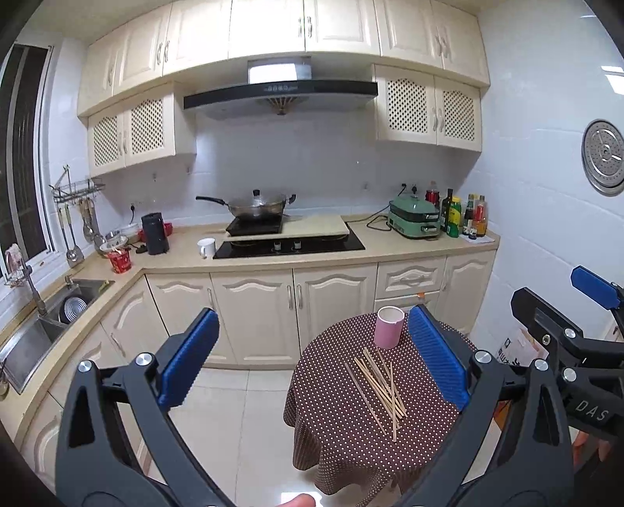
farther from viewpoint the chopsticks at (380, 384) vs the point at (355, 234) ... the point at (355, 234)
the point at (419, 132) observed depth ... 114.3 cm
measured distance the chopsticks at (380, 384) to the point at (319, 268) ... 63.6 cm
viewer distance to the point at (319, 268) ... 109.5 cm
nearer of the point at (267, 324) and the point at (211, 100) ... the point at (211, 100)
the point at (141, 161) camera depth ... 107.6 cm
